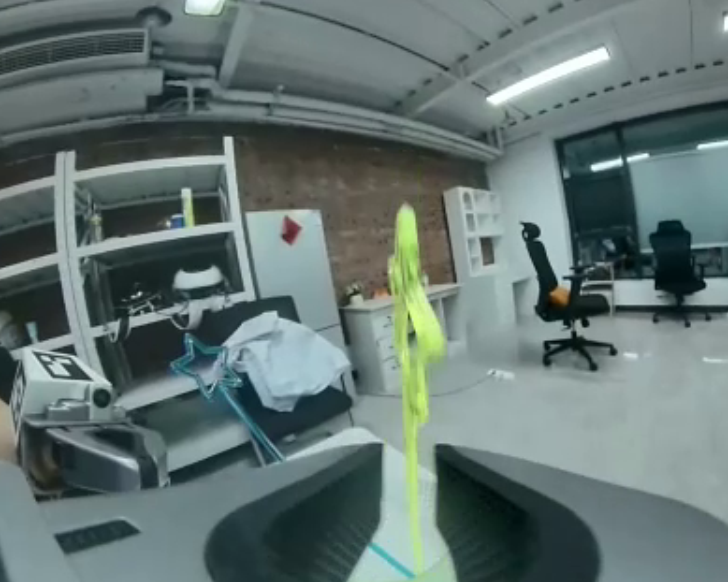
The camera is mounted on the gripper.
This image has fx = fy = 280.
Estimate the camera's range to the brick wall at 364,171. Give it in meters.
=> It's 2.96 meters away.
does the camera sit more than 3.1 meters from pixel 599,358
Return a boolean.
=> false
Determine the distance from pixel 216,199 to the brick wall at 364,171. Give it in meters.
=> ~1.52 meters
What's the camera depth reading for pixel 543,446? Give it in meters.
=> The camera is 1.13 meters from pixel 543,446.
